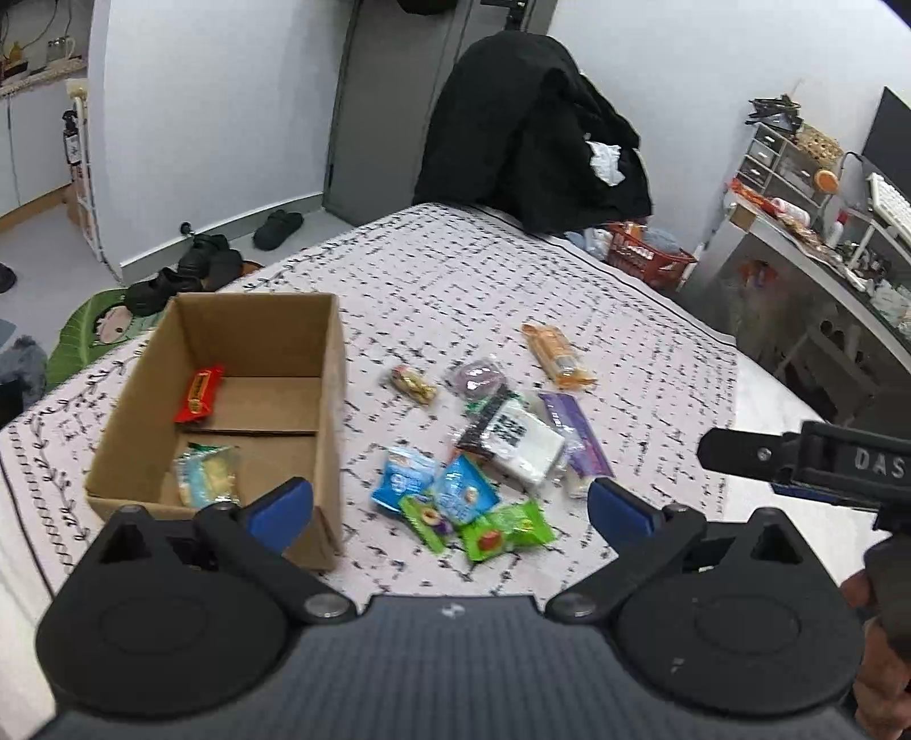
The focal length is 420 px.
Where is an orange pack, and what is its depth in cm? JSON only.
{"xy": [558, 356], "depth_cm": 45.1}
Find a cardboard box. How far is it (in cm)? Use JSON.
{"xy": [296, 342], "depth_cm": 35.2}
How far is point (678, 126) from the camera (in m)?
0.819
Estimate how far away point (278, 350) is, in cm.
35.6
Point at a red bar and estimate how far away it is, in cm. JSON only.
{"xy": [198, 394], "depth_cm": 32.4}
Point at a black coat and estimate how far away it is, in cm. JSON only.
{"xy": [530, 131], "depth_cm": 62.0}
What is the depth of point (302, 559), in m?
0.233
